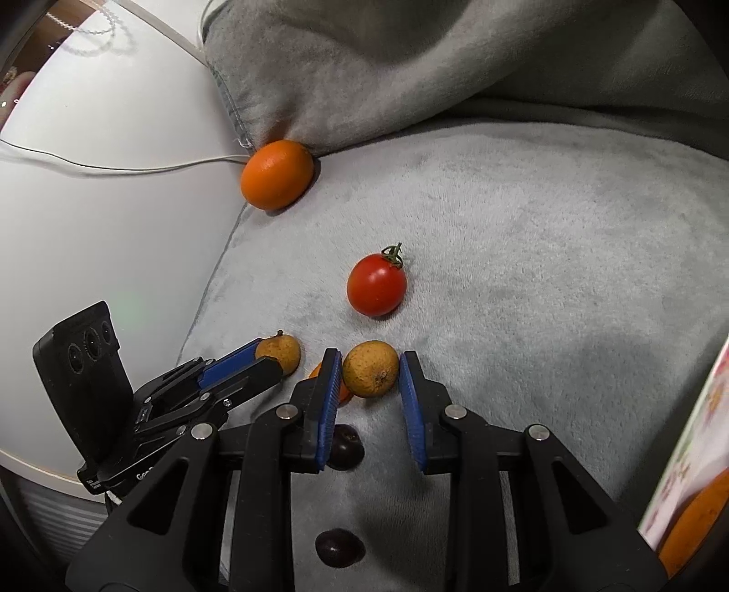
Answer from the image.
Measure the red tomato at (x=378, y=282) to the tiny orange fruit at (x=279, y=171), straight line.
161 millimeters.
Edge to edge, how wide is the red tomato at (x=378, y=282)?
30 millimeters.
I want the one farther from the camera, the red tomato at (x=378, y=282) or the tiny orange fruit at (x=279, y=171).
The tiny orange fruit.
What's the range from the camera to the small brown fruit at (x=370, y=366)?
124 millimeters.
